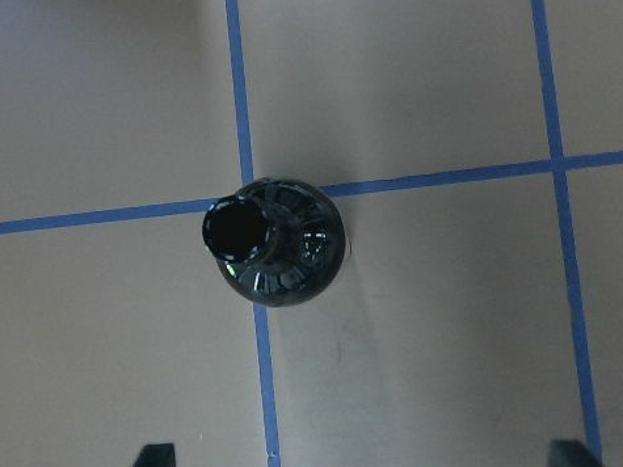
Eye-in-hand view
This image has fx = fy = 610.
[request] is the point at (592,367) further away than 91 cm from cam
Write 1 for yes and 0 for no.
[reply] 0
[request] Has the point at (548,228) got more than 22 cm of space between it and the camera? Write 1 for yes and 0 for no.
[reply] 1
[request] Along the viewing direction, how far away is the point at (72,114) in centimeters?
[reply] The point at (72,114) sits 50.6 cm from the camera.
